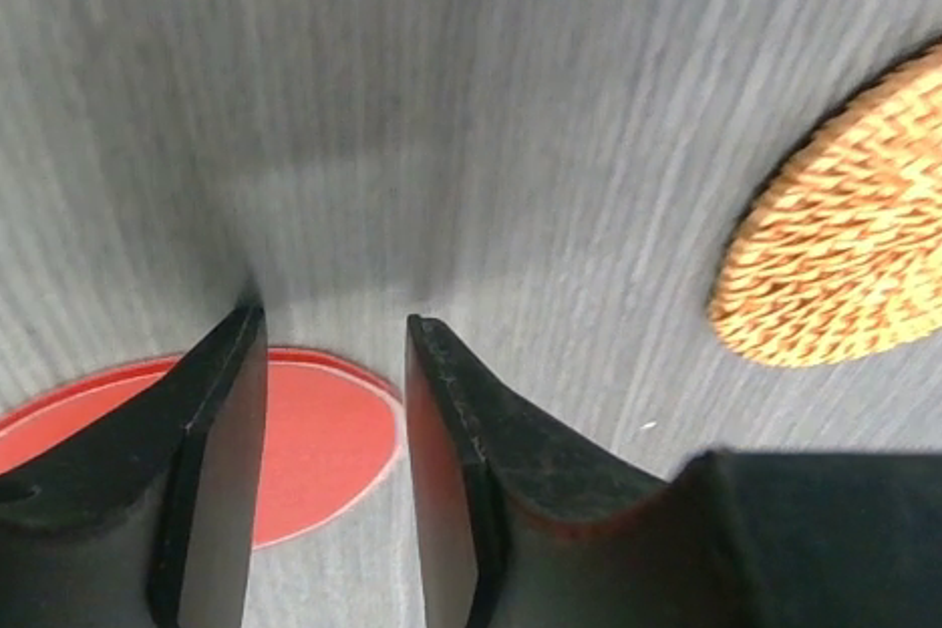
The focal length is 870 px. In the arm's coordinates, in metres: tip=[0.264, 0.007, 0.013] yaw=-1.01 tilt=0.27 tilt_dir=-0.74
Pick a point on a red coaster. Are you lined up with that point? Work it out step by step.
Red coaster: pixel (331, 425)
Where the gripper would land: (322, 313)
Error right in the picture ≈ 0.001 m
Error up in the picture ≈ -0.035 m
Picture right, in the arm's axes = (cos(yaw), sin(yaw)) = (cos(-1.01), sin(-1.01)) = (0.532, -0.847)
Picture up, in the arm's axes = (-sin(yaw), cos(yaw)) = (0.847, 0.532)
Move = error right * picture right + error up * picture up = 0.001 * (0.532, -0.847) + (-0.035) * (0.847, 0.532) = (-0.029, -0.019) m
New position = tip + move = (0.264, 0.007) + (-0.029, -0.019) = (0.235, -0.012) m
Distance to move = sqrt((-0.029)^2 + (-0.019)^2) = 0.035 m
Lined up (within 0.02 m)? 0.035 >= 0.02, so no
